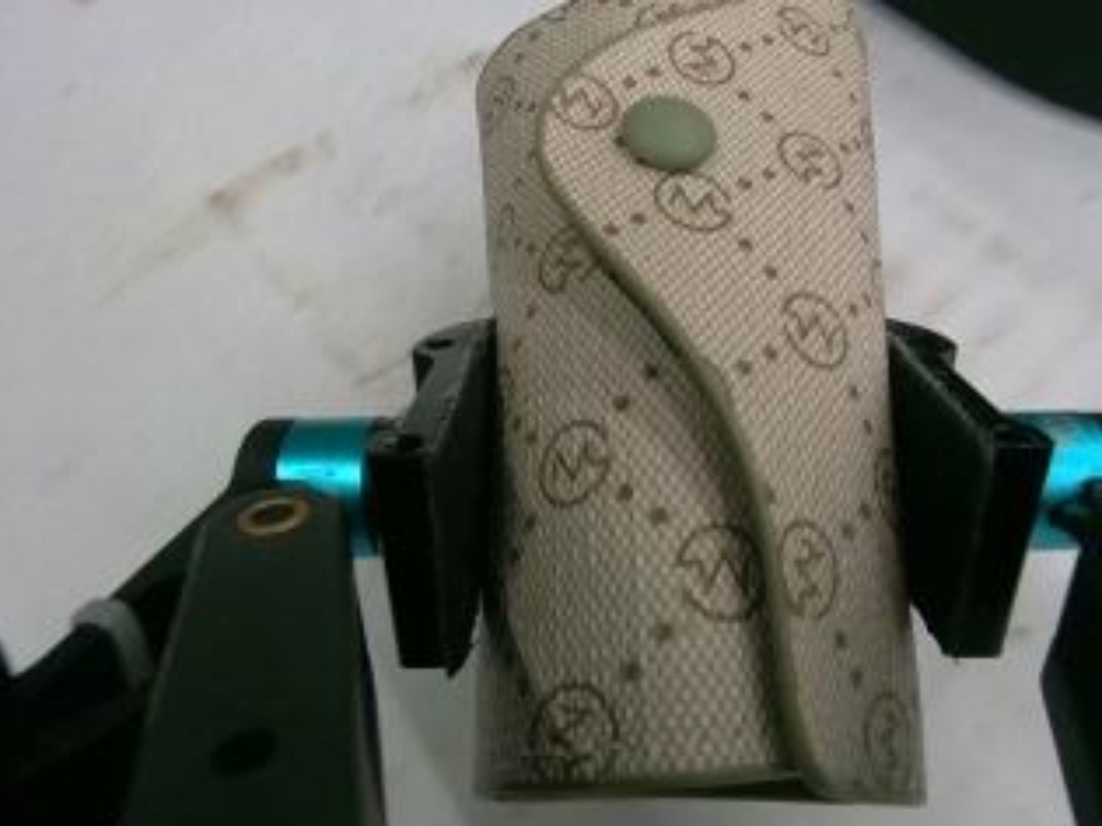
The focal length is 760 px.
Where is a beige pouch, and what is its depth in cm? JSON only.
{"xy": [701, 649], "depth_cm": 7.1}
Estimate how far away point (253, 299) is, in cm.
15.7
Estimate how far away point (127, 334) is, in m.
0.153
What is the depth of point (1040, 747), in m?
0.116
